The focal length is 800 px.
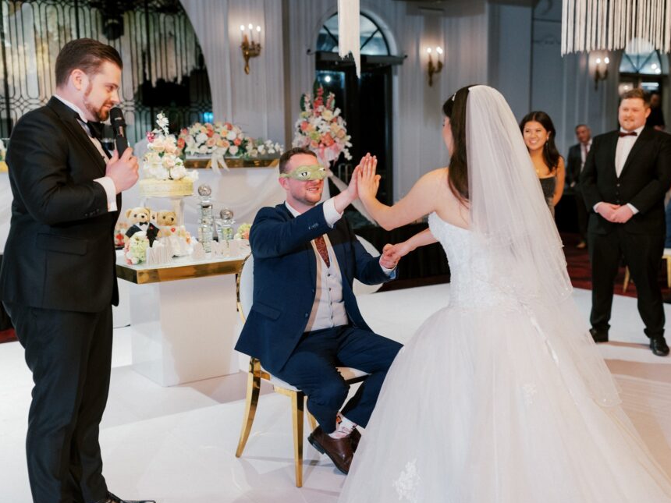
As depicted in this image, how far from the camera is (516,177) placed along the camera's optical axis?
2.66m

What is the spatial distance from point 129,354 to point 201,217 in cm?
135

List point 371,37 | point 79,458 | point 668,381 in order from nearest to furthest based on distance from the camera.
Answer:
point 79,458 → point 668,381 → point 371,37

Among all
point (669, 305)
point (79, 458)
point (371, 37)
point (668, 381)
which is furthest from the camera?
point (371, 37)

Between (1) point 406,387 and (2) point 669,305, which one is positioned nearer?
(1) point 406,387

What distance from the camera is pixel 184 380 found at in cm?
486

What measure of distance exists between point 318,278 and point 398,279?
5154 millimetres

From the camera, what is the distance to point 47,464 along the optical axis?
8.69 feet

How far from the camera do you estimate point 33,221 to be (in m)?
2.57

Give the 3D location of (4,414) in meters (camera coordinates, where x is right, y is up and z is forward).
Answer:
(-1.81, -0.89, 4.36)

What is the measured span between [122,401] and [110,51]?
8.11ft

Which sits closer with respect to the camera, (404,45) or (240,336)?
(240,336)

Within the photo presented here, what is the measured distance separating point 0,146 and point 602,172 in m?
4.72

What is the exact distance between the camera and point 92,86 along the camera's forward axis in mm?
2637

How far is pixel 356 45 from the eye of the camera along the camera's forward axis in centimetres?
239

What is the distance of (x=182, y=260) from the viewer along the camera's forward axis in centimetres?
459

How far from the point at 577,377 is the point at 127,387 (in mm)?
3021

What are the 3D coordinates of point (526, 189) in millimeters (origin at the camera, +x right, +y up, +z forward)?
(639, 207, 2676)

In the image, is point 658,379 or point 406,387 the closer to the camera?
point 406,387

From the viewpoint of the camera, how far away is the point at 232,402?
448cm

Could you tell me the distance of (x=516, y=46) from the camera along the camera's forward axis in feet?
38.8

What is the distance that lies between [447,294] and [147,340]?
3552mm

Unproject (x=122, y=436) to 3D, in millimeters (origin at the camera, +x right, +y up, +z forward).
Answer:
(-1068, -926, 3995)
